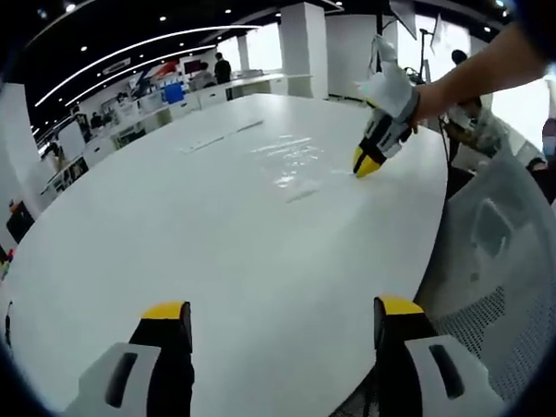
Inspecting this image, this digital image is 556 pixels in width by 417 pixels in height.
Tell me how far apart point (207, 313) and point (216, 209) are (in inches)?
6.57

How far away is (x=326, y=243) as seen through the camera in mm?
235

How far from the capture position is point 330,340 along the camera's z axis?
14.6 centimetres

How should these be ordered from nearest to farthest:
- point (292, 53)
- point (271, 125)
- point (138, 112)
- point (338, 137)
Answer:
point (338, 137)
point (271, 125)
point (138, 112)
point (292, 53)

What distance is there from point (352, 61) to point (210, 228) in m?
5.013

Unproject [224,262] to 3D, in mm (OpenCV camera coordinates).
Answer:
(-65, 65, 225)

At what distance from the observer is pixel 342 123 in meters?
0.578

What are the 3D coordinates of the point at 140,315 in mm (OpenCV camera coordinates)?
(-168, 129, 168)

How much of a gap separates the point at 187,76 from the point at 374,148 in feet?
17.698

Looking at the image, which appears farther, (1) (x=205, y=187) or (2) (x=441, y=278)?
(1) (x=205, y=187)

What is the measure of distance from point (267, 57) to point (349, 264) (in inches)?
231.64

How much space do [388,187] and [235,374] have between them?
1.149 feet

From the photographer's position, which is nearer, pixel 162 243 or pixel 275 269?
pixel 275 269

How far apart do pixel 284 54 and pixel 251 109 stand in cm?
454.4

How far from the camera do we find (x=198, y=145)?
0.534 m

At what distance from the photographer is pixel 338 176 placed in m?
0.340

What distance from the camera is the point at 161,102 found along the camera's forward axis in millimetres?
1872

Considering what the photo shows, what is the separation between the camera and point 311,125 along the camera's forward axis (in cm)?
56.7

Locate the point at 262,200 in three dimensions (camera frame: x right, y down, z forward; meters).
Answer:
(-0.024, -0.012, 0.307)

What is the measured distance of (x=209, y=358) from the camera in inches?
5.45

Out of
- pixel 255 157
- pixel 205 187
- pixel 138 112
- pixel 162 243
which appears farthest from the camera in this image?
pixel 138 112

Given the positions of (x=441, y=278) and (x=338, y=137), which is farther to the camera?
(x=338, y=137)

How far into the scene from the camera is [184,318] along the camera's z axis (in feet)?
0.267
